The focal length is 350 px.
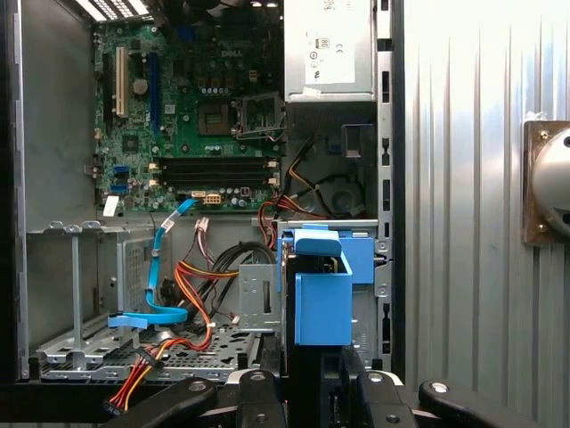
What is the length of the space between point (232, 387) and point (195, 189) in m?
0.364

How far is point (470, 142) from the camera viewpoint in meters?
0.460

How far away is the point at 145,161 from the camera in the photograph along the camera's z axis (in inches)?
17.78

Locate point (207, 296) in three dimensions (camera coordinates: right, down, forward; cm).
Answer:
(-9.7, 9.8, 44.5)

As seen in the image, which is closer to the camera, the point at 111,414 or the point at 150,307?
the point at 111,414

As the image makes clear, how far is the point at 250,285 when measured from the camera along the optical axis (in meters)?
0.307

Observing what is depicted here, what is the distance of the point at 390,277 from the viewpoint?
298mm

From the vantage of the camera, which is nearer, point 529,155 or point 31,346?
point 31,346

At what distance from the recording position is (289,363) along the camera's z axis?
12.5cm

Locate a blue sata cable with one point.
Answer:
(155,269)

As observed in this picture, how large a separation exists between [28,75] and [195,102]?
0.570ft

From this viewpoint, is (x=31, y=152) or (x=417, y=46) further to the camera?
(x=417, y=46)

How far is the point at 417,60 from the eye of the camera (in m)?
0.462

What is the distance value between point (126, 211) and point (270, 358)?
391 millimetres

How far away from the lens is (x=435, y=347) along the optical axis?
1.531 ft

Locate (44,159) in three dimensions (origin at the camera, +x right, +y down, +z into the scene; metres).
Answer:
(-0.252, -0.063, 0.366)

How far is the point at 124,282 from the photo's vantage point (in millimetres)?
336

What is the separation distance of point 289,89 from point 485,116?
0.303 metres
